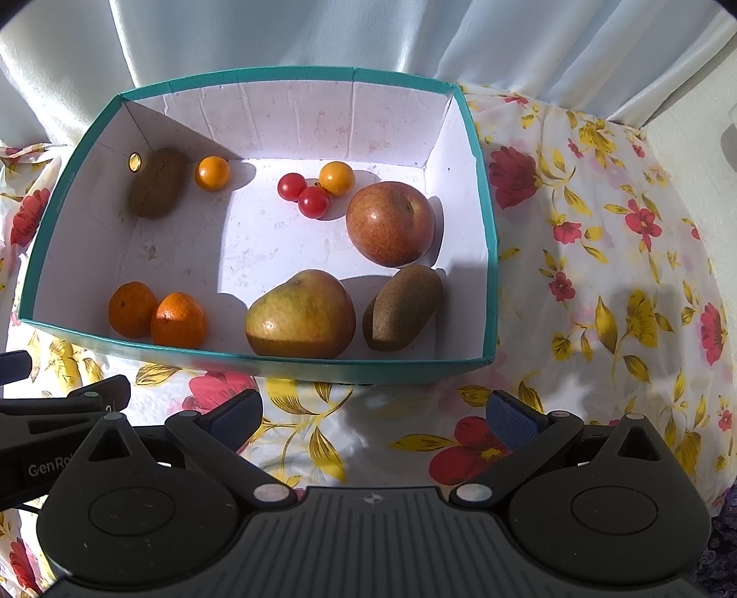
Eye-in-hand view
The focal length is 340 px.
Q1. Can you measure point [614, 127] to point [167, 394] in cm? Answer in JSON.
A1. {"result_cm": 67.5}

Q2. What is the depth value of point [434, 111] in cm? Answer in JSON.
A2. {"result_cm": 23.7}

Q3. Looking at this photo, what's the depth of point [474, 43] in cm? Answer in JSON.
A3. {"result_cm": 28.8}

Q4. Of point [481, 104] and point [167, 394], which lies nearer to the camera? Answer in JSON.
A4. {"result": "point [167, 394]"}

